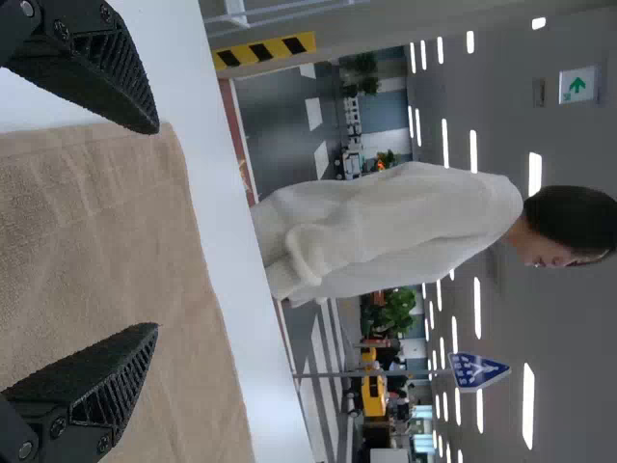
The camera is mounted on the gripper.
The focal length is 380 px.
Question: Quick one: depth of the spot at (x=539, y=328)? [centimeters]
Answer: 440 centimeters

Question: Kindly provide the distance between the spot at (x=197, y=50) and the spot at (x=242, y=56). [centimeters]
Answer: 172 centimeters

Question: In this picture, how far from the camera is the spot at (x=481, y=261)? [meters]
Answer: 6.60 meters

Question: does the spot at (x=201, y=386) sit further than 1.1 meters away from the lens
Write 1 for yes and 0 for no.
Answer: 0

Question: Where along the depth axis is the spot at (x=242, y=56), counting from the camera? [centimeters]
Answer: 211 centimeters

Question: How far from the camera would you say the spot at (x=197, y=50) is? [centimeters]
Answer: 55 centimeters

